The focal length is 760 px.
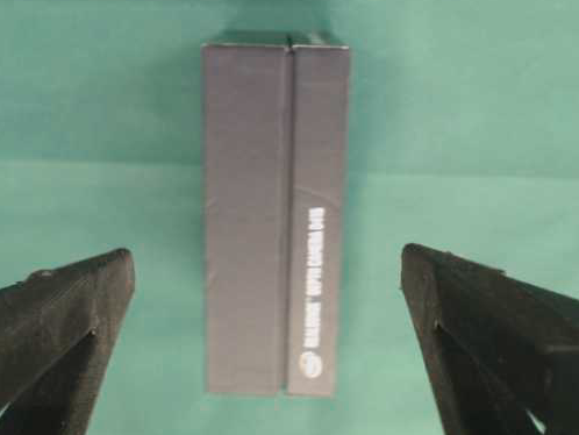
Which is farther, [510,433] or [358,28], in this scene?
[358,28]

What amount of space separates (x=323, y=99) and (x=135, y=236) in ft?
0.495

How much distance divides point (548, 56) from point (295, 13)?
4.77 inches

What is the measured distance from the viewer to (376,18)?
357 mm

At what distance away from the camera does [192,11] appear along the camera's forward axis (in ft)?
1.163

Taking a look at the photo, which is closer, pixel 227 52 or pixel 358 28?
pixel 227 52

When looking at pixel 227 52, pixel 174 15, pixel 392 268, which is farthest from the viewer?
pixel 392 268

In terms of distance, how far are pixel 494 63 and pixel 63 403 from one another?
29.3 cm

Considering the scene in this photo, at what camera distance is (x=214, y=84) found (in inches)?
10.90

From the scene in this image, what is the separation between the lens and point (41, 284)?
12.2 centimetres

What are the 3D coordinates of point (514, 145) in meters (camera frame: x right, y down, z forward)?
(0.110, -0.035, 0.374)

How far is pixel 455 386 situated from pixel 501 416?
0.034 ft

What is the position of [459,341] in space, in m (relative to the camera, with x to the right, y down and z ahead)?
(0.029, 0.021, 0.128)

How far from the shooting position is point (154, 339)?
0.403 metres

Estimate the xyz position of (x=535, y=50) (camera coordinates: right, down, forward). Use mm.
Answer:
(116, -79, 362)

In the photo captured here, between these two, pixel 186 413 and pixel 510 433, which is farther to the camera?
pixel 186 413

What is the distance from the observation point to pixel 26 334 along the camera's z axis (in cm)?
10.7

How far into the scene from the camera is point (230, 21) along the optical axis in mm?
356

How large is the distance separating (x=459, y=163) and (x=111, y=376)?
0.711ft

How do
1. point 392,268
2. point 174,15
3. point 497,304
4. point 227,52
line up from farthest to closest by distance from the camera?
1. point 392,268
2. point 174,15
3. point 227,52
4. point 497,304

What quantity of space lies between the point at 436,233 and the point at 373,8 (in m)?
0.115

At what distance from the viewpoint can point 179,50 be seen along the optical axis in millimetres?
360

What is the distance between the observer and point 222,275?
29.8 cm
